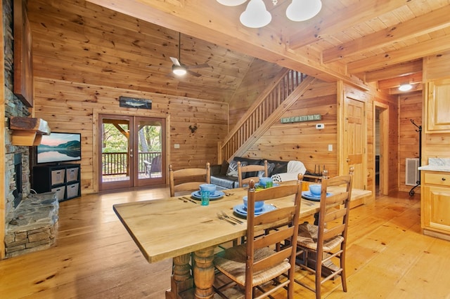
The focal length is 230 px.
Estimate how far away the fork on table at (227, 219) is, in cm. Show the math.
Endpoints: (217, 214), (236, 223)
Physical span ≈ 13.5 cm
Apparent span = √((236 − 217)² + (223 − 214)²) = 21 px
Depth = focal length × physical span ÷ apparent span = 230 × 13.5 ÷ 21 = 147.9 cm
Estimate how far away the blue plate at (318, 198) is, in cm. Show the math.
Endpoints: (301, 193), (331, 195)
Physical span ≈ 25.5 cm
Apparent span = √((331 − 301)² + (195 − 193)²) = 30 px
Depth = focal length × physical span ÷ apparent span = 230 × 25.5 ÷ 30 = 195.5 cm
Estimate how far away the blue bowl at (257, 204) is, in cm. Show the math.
Endpoints: (243, 202), (263, 207)
Physical span ≈ 13.6 cm
Apparent span = √((263 − 243)² + (207 − 202)²) = 21 px
Depth = focal length × physical span ÷ apparent span = 230 × 13.6 ÷ 21 = 149.0 cm
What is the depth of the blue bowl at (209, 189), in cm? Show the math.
Endpoints: (199, 189), (216, 189)
Physical span ≈ 14.5 cm
Apparent span = 216 − 199 = 17 px
Depth = focal length × physical span ÷ apparent span = 230 × 14.5 ÷ 17 = 196.2 cm
